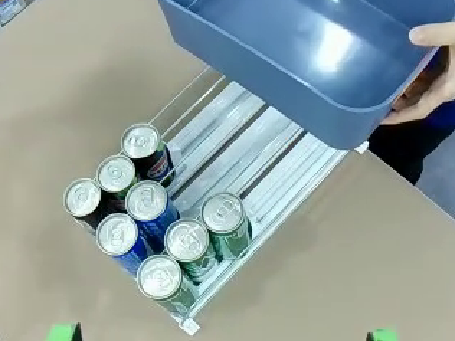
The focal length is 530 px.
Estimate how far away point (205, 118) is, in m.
0.81
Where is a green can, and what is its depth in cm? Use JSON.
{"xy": [226, 222], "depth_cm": 60.1}
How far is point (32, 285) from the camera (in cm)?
75.2
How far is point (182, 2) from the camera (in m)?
0.58
